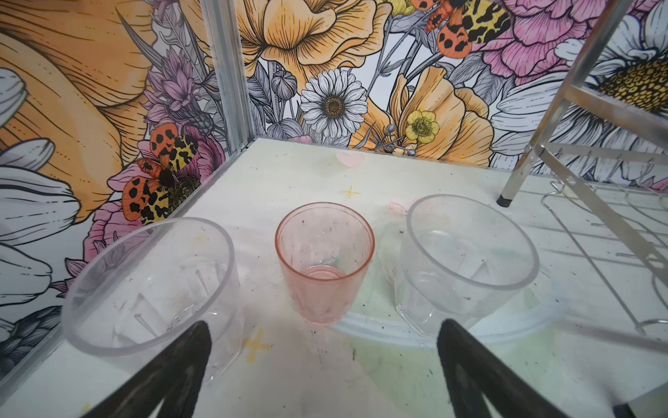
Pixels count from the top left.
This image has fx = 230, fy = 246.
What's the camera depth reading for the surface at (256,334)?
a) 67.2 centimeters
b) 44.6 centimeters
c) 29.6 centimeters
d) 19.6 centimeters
d)
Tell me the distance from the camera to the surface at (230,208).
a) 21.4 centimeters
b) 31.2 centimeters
b)
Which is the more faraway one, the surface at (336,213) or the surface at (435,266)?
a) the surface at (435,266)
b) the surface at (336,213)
b)
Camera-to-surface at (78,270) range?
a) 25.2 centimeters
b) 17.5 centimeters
a)
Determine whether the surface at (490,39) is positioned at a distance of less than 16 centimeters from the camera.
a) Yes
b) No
b)
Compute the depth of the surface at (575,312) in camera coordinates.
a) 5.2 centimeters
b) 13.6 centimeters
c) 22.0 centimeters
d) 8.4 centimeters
c)
